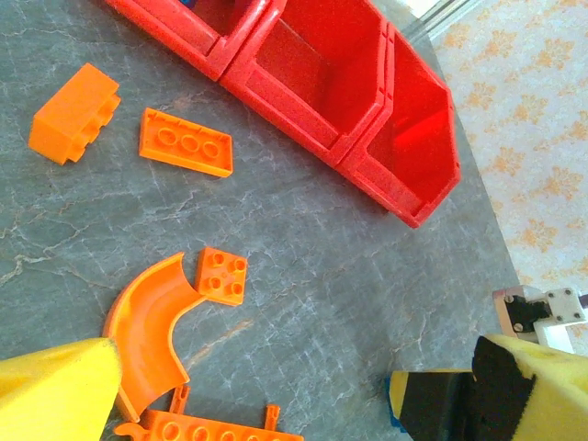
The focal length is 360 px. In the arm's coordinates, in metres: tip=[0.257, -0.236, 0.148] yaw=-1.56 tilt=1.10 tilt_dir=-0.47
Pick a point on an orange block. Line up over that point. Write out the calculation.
Orange block: at (73, 112)
Going straight down, the gripper lands at: (133, 376)
Offset right in the picture ≈ -0.059 m
Offset up in the picture ≈ 0.123 m
Picture right, in the arm's axes = (cos(yaw), sin(yaw)) = (cos(-1.56), sin(-1.56)) = (0.011, -1.000)
Picture up, in the arm's axes = (-sin(yaw), cos(yaw)) = (1.000, 0.011)
Move = offset right × picture right + offset up × picture up = -0.059 × (0.011, -1.000) + 0.123 × (1.000, 0.011) = (0.122, 0.060) m
Goal = tip + move = (0.257, -0.236) + (0.122, 0.060) = (0.379, -0.176) m
Distance to move = √(0.122² + 0.060²) = 0.136 m
Lined up before moving (within 0.02 m)? 0.136 ≥ 0.02, so no
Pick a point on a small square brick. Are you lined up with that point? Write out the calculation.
Small square brick: at (221, 275)
Going straight down, the gripper lands at: (133, 376)
Offset right in the picture ≈ 0.047 m
Offset up in the picture ≈ 0.061 m
Picture right, in the arm's axes = (cos(yaw), sin(yaw)) = (cos(-1.56), sin(-1.56)) = (0.011, -1.000)
Picture up, in the arm's axes = (-sin(yaw), cos(yaw)) = (1.000, 0.011)
Move = offset right × picture right + offset up × picture up = 0.047 × (0.011, -1.000) + 0.061 × (1.000, 0.011) = (0.062, -0.046) m
Goal = tip + move = (0.257, -0.236) + (0.062, -0.046) = (0.319, -0.282) m
Distance to move = √(0.062² + (-0.046)²) = 0.077 m
Lined up (within 0.02 m)? 0.077 ≥ 0.02, so no
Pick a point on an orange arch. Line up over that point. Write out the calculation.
Orange arch: at (152, 322)
Going straight down, the gripper lands at: (133, 376)
Offset right in the picture ≈ 0.005 m
Offset up in the picture ≈ 0.027 m
Picture right, in the arm's axes = (cos(yaw), sin(yaw)) = (cos(-1.56), sin(-1.56)) = (0.011, -1.000)
Picture up, in the arm's axes = (-sin(yaw), cos(yaw)) = (1.000, 0.011)
Move = offset right × picture right + offset up × picture up = 0.005 × (0.011, -1.000) + 0.027 × (1.000, 0.011) = (0.027, -0.005) m
Goal = tip + move = (0.257, -0.236) + (0.027, -0.005) = (0.284, -0.241) m
Distance to move = √(0.027² + (-0.005)²) = 0.027 m
Lined up before moving (within 0.02 m)? 0.027 ≥ 0.02, so no
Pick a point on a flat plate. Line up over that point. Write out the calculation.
Flat plate: at (185, 142)
Going straight down, the gripper lands at: (133, 376)
Offset right in the picture ≈ 0.010 m
Offset up in the picture ≈ 0.149 m
Picture right, in the arm's axes = (cos(yaw), sin(yaw)) = (cos(-1.56), sin(-1.56)) = (0.011, -1.000)
Picture up, in the arm's axes = (-sin(yaw), cos(yaw)) = (1.000, 0.011)
Move = offset right × picture right + offset up × picture up = 0.010 × (0.011, -1.000) + 0.149 × (1.000, 0.011) = (0.149, -0.008) m
Goal = tip + move = (0.257, -0.236) + (0.149, -0.008) = (0.406, -0.244) m
Distance to move = √(0.149² + (-0.008)²) = 0.149 m
Lined up before moving (within 0.02 m)? 0.149 ≥ 0.02, so no
